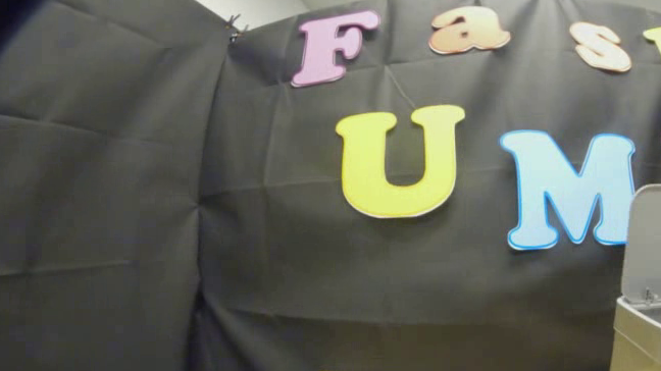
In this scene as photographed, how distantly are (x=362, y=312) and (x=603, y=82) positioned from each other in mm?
933

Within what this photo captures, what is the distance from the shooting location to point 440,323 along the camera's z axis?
64.3cm

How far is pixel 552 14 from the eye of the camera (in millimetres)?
703

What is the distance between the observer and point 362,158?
814mm

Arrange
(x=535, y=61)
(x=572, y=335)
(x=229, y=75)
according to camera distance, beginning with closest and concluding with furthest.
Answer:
(x=572, y=335), (x=535, y=61), (x=229, y=75)

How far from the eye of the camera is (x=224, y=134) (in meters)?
1.035

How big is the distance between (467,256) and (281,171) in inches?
21.85

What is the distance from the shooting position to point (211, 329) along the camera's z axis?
893 millimetres

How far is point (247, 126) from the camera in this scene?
1.005 metres

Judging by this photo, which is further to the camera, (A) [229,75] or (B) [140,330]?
(A) [229,75]

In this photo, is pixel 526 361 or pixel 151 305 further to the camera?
pixel 151 305

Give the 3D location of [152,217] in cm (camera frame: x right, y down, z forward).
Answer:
(-54.3, 7.7, 88.3)

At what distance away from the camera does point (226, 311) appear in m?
0.884

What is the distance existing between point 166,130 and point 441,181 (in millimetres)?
853

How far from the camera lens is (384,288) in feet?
2.351

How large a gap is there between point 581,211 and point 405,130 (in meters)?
0.479

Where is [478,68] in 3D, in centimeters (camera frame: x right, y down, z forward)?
(36.0, -36.9, 75.5)

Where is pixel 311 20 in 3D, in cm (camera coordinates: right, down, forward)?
(-10.9, -67.4, 104.7)

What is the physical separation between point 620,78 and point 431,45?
536mm

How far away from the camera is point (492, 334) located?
1.938 ft

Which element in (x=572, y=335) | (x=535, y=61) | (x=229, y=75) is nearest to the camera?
(x=572, y=335)

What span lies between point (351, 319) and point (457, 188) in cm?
44.0
